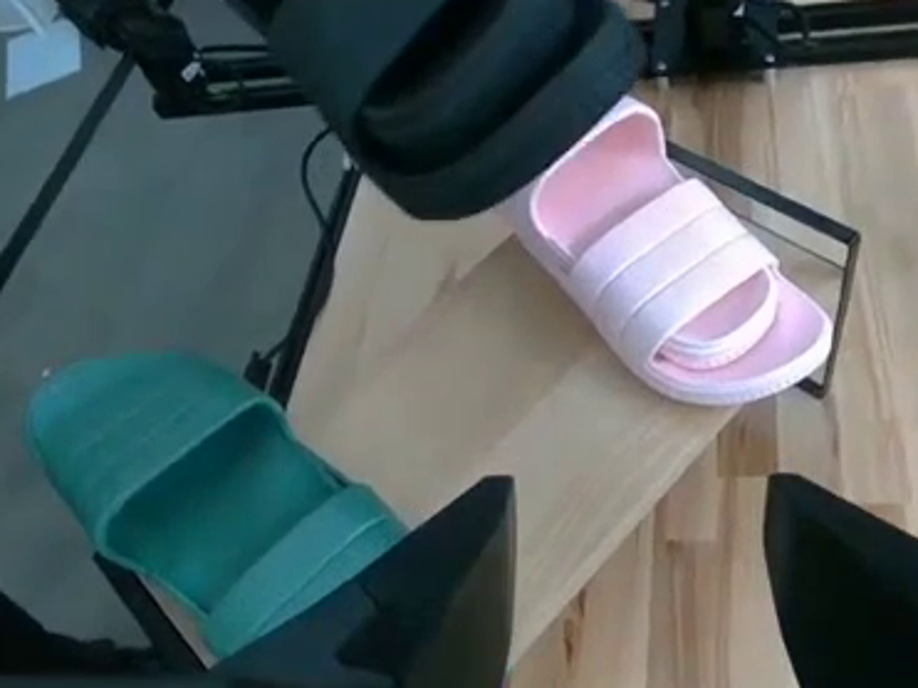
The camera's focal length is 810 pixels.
**Question:** Verify: TCP axis passes within 1 inch of the pink slide at (671, 283). (yes/no)
**Answer:** no

**Question:** Tell me the along-axis distance from the gripper's tips to the pink slide at (671, 283). In inches, please. Number only.
**Answer:** 12.8

